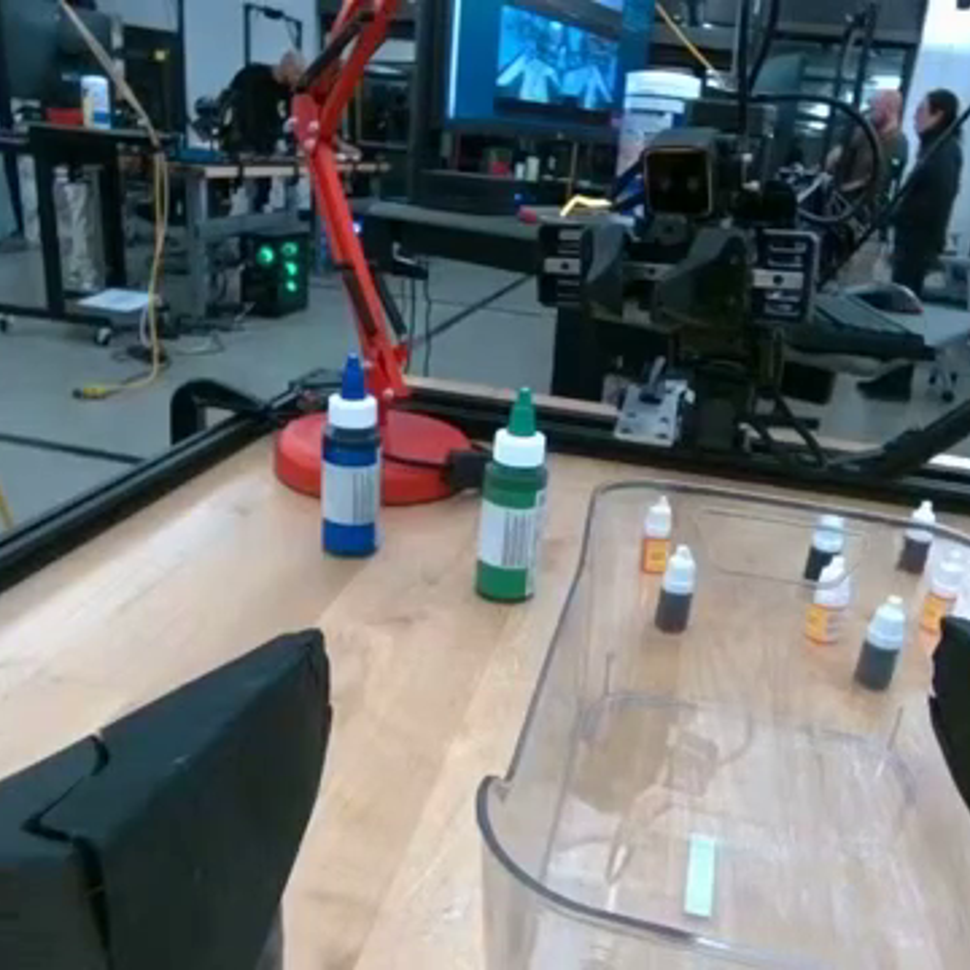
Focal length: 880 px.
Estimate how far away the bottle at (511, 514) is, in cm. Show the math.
Actual size ~ 11.7 cm
Edges: (505, 600), (522, 388)
Apparent size = sqrt((522 - 505)**2 + (600 - 388)**2) = 213 px
Depth = focal length * actual size / apparent size = 880 * 11.7 / 213 = 48.3 cm
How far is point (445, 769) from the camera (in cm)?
35.4
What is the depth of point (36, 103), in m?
3.397
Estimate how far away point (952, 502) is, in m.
0.680
